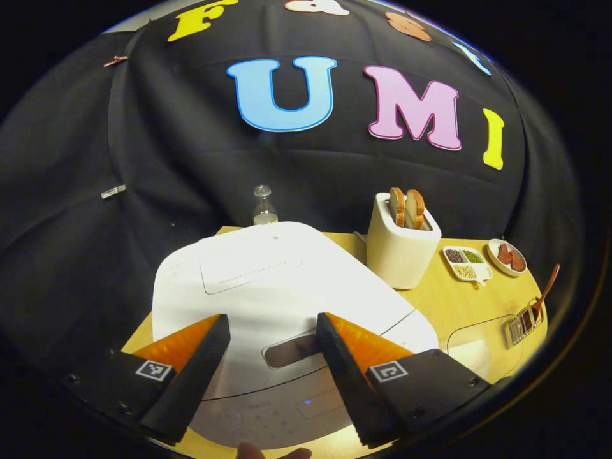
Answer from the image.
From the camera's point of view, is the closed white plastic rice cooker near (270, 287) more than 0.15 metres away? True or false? True
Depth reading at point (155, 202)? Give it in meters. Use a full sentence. Along the camera's viewing axis, point (155, 202) is 0.618 metres out.
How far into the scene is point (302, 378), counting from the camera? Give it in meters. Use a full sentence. The distance between the lens and point (302, 378) is 0.109 metres.
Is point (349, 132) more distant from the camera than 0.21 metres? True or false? True
